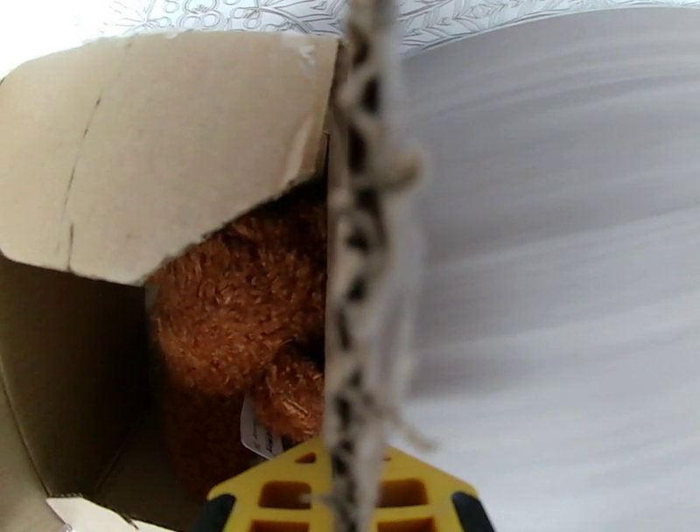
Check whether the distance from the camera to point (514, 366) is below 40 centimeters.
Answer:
yep
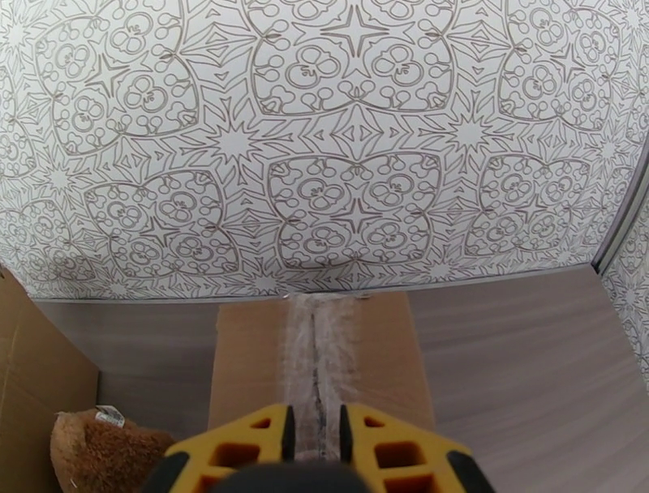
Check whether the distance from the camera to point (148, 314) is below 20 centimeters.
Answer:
nope
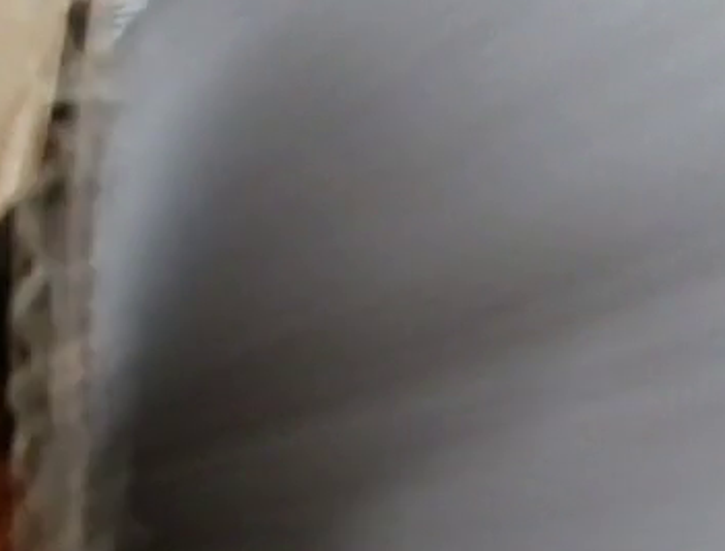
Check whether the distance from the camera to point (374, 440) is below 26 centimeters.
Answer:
yep
